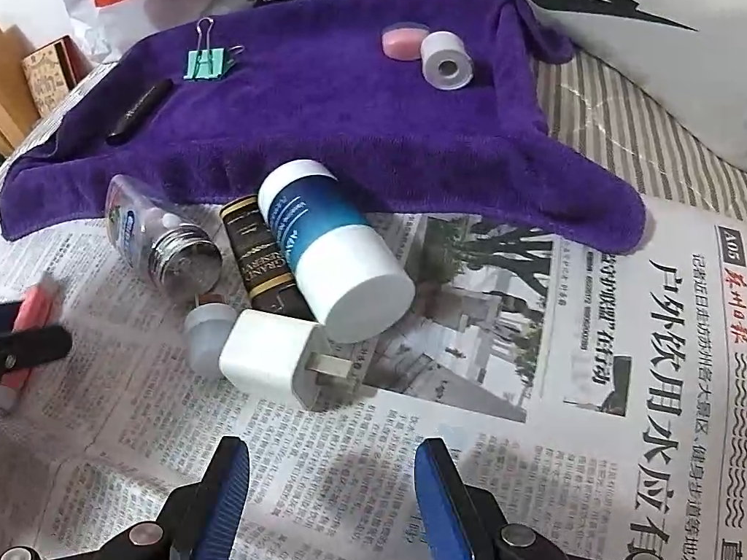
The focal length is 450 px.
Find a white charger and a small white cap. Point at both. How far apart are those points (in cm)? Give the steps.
White charger: pixel (271, 356), depth ≈ 14.4 cm
Small white cap: pixel (206, 327), depth ≈ 16.3 cm
Difference across the image ≈ 2.9 cm
Depth difference = 16.3 - 14.4 = 1.9 cm
Straight-line distance = sqrt(difference across the image^2 + depth difference^2) = sqrt(2.9^2 + 1.9^2) = 3.5 cm
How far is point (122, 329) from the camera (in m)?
0.200
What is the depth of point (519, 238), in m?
0.175
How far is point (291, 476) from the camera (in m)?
0.147
